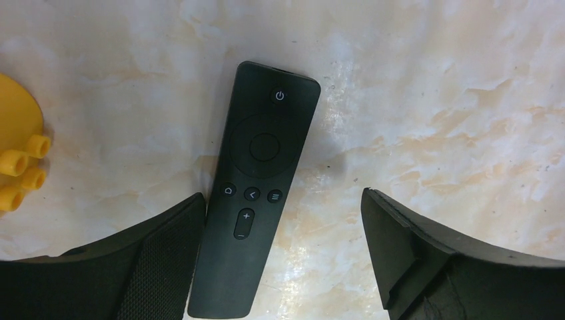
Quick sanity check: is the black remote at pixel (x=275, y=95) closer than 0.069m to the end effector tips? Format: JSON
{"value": true}
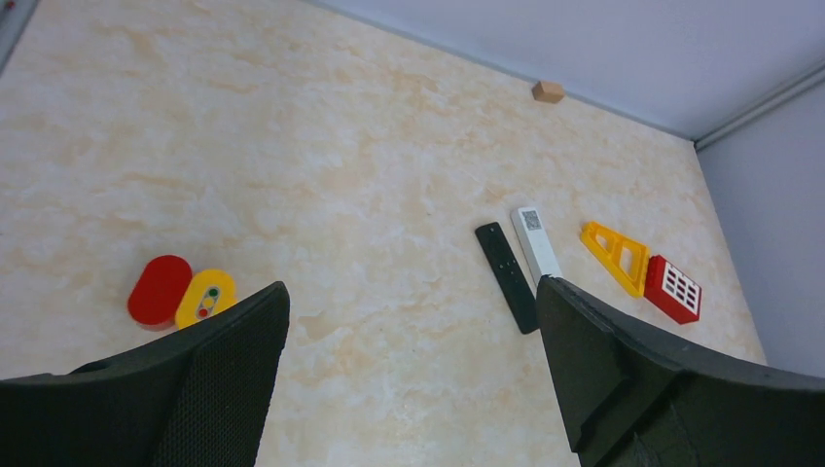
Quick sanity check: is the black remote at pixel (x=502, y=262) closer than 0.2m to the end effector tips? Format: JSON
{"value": false}
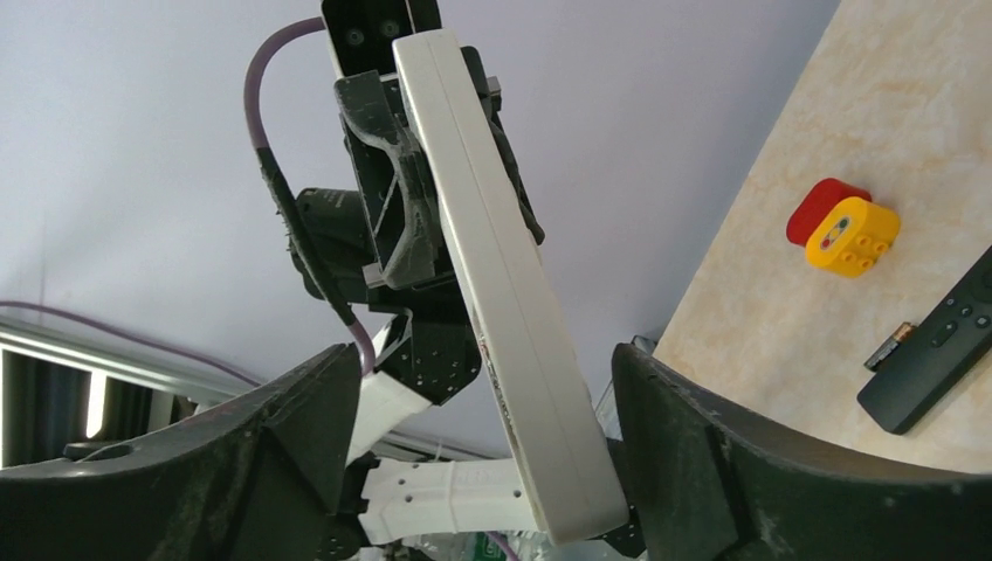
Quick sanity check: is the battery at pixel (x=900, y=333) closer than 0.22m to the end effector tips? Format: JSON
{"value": false}
